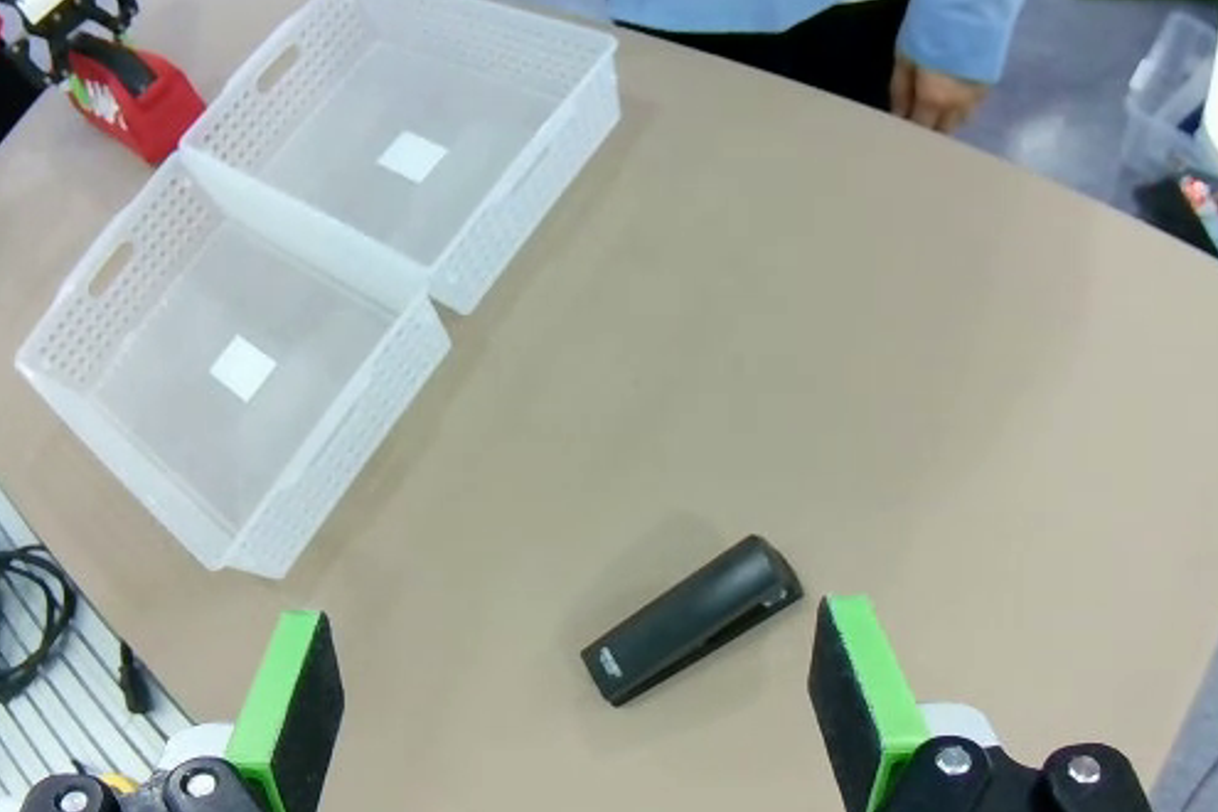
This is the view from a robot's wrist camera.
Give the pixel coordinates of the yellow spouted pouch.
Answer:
Not in this picture.
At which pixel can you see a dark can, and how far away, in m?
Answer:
No dark can visible.
